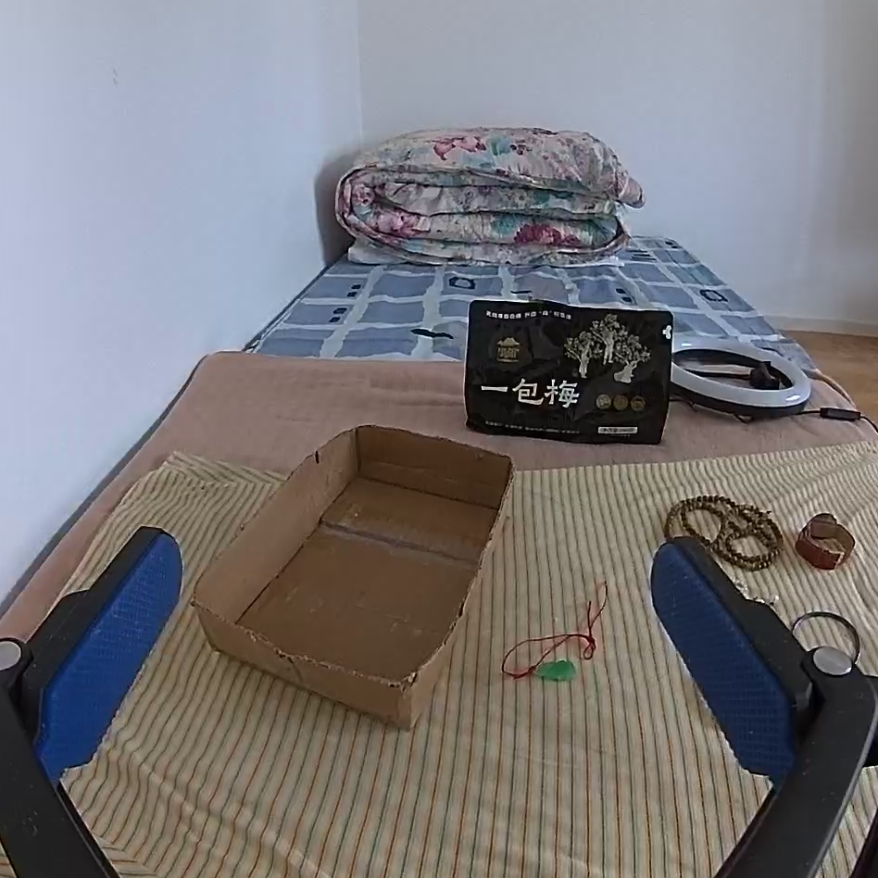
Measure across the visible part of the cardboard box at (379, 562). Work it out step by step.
Actual span: about 17.9 cm
Endpoints: (257, 514), (466, 596)
Span in the image = sqrt((466 - 257)^2 + (596 - 514)^2) = 225 px
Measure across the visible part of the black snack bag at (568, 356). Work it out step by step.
Actual span: about 14.9 cm
Endpoints: (562, 439), (572, 307)
Span in the image = sqrt((572 - 562)^2 + (439 - 307)^2) = 132 px
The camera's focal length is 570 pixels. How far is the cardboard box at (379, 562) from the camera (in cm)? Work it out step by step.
Distance = focal length * actual span / span in the image = 570 * 17.9 / 225 = 45.3 cm
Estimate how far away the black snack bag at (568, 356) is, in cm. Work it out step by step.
Distance = focal length * actual span / span in the image = 570 * 14.9 / 132 = 64.3 cm
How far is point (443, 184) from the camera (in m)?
1.306
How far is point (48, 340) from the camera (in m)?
0.487
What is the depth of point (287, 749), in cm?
30.5
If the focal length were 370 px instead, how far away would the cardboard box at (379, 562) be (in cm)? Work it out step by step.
Distance = focal length * actual span / span in the image = 370 * 17.9 / 225 = 29.4 cm
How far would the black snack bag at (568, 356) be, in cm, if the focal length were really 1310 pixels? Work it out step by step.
Distance = focal length * actual span / span in the image = 1310 * 14.9 / 132 = 147.9 cm
